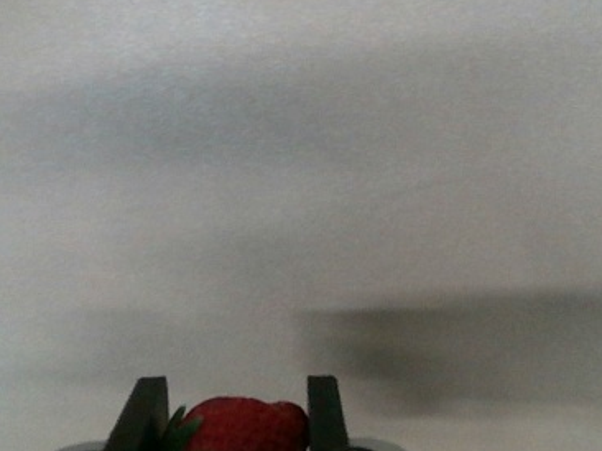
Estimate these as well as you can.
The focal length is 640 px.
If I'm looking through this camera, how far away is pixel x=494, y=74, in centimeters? I'd estimate 15.6 cm.
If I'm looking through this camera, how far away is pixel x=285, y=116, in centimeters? I'd estimate 17.4 cm.
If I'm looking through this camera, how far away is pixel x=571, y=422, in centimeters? I'd estimate 17.5 cm.
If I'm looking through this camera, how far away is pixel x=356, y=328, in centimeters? I'd estimate 18.9 cm.
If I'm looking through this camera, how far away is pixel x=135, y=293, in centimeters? I'd estimate 21.0 cm.
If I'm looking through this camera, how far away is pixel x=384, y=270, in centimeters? I'd estimate 18.0 cm.
